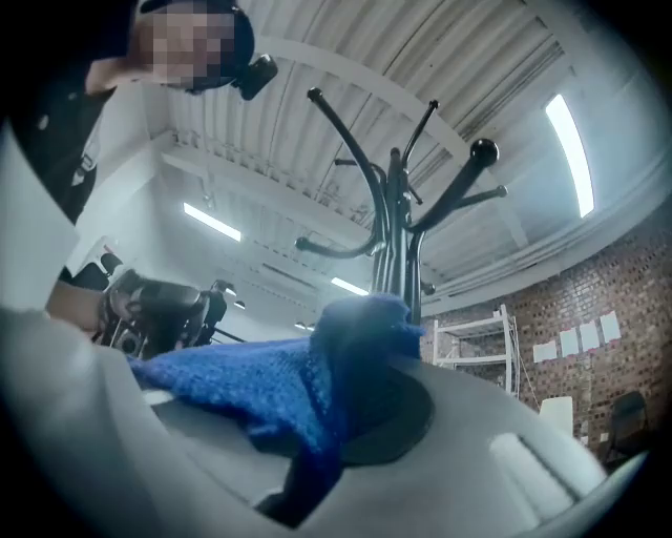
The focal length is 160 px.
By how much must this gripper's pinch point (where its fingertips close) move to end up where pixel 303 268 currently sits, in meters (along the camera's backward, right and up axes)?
(-3.711, -0.870, -0.041)

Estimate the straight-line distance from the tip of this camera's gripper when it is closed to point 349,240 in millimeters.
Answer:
2087

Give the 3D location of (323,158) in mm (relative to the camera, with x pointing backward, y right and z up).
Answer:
(-1589, -179, 1206)

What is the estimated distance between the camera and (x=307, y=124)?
4.259 feet

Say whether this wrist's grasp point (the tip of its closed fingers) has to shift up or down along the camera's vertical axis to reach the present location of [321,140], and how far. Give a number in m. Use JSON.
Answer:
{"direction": "up", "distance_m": 1.374}

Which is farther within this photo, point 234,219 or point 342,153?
point 234,219

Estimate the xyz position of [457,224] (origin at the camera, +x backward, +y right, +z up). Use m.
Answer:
(-1.788, 1.563, 0.536)

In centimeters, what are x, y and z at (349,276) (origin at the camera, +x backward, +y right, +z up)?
(-367.2, 22.0, -28.6)

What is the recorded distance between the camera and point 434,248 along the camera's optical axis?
2.28 m

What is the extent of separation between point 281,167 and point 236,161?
76.2cm

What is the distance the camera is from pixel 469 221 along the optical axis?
1674mm

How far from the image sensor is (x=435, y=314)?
9.106 ft

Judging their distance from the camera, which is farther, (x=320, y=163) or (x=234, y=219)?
(x=234, y=219)

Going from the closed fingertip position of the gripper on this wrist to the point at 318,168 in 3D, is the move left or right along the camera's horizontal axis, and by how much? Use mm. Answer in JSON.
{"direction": "left", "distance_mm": 245}

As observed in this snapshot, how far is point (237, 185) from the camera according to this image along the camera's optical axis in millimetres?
1742

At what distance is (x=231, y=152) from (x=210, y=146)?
42.6cm

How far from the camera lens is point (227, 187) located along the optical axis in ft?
5.90

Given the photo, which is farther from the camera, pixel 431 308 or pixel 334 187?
pixel 431 308

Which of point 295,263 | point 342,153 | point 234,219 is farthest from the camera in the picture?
point 295,263

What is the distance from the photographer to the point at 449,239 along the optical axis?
2.03 meters

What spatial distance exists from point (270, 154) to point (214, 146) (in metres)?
0.99

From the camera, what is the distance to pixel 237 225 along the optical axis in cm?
308.4

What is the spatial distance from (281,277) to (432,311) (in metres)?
3.66

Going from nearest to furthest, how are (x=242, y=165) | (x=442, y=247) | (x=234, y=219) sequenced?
(x=242, y=165)
(x=442, y=247)
(x=234, y=219)

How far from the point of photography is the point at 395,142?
1.26 m

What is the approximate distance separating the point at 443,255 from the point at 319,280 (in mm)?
2731

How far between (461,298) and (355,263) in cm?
210.7
